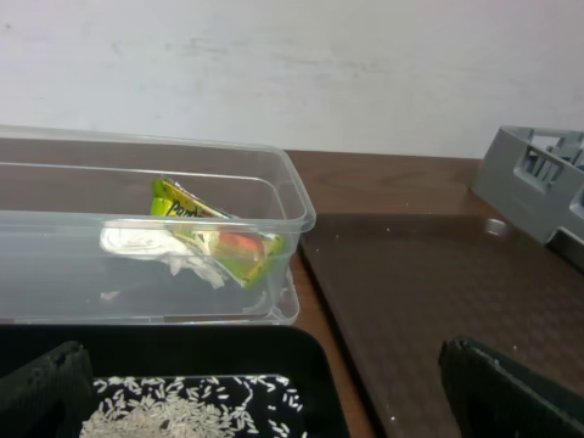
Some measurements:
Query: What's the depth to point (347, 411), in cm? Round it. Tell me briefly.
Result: Along the camera's viewing axis, point (347, 411) is 27cm out.
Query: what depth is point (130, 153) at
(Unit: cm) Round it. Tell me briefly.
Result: The estimated depth of point (130, 153) from the camera is 34cm.
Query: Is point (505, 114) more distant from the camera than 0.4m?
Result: Yes.
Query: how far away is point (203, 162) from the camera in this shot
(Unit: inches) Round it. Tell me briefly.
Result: Looking through the camera, point (203, 162) is about 14in away.
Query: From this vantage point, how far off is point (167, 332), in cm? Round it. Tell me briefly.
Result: In camera coordinates, point (167, 332) has a depth of 25cm.
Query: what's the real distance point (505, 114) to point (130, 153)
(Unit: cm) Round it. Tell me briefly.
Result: distance from point (505, 114) to point (130, 153) is roughly 66cm
